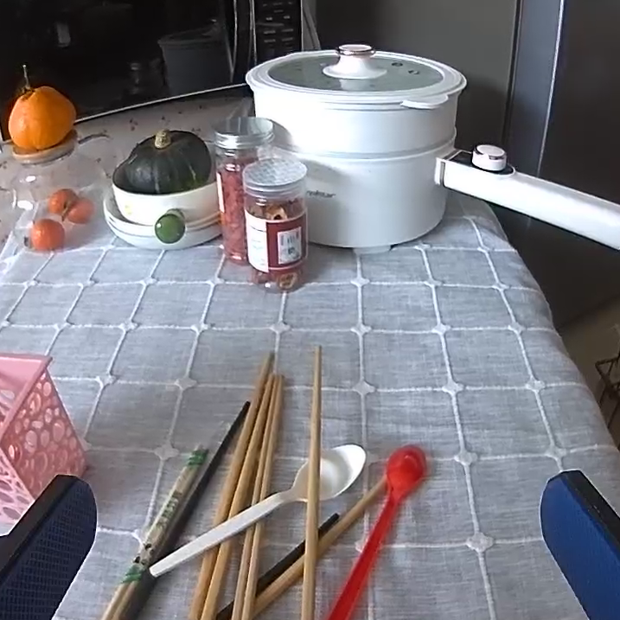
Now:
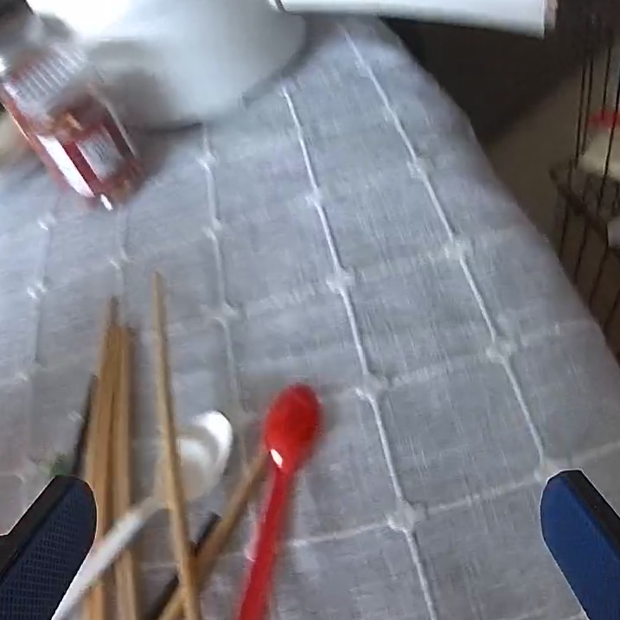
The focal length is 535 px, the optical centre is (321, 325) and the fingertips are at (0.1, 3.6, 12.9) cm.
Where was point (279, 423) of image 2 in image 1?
[396, 466]
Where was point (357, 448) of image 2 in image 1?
[449, 494]
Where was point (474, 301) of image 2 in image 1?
[541, 421]
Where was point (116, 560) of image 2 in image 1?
[248, 529]
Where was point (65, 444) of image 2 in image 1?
[209, 443]
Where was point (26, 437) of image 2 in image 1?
[170, 429]
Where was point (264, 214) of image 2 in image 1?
[398, 330]
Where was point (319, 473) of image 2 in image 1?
[420, 504]
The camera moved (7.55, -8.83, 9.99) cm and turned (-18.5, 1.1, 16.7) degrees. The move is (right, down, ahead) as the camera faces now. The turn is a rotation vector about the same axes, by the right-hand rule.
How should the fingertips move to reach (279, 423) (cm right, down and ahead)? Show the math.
Same point in image 1: (396, 466)
Lens distortion: small
Without the rotation = (396, 466) rotated by (18.5, -1.1, -16.7) degrees = (395, 267)
Shift in y = 267 - 423 = -156 px
Pixels from centre = 267 - 325 = -58 px
Depth = (focal length * move down - pixels from centre * move ahead) / shift = (535 * (-8.83) - (-58) * 9.99) / (-156) = (-4724.05 - (-579.42)) / (-156) = -4144.63 / (-156) = 26.6 cm
Right of the camera = (x - centre x) * depth / focal length = (279 - 321) * 26.6 / 535 = -2.1 cm
Down from the camera = (y - centre y) * depth / focal length = (423 - 325) * 26.6 / 535 = 4.9 cm
From the fingertips = (right, down, depth) - fingertips = (-2.1, 4.9, 26.6) - (0.1, 3.6, 12.9) = (-2.2, 1.3, 13.7) cm
Is that point where the fingertips would close? no
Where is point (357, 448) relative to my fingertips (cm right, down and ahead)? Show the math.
Same point in image 1: (449, 494)
Lens distortion: small
Without the rotation = (449, 494) rotated by (18.5, -1.1, -16.7) degrees = (451, 278)
Shift in y = 278 - 448 = -170 px
Pixels from centre = 278 - 325 = -47 px
Depth = (focal length * move down - pixels from centre * move ahead) / shift = (535 * (-8.83) - (-47) * 9.99) / (-170) = (-4724.05 - (-469.53)) / (-170) = -4254.52 / (-170) = 25.0 cm
Right of the camera ≈ 1.7 cm
Down from the camera ≈ 5.9 cm
From the fingertips = (right, down, depth) - fingertips = (1.7, 5.9, 25.0) - (0.1, 3.6, 12.9) = (1.6, 2.3, 12.1) cm
Is that point where the fingertips would close? no
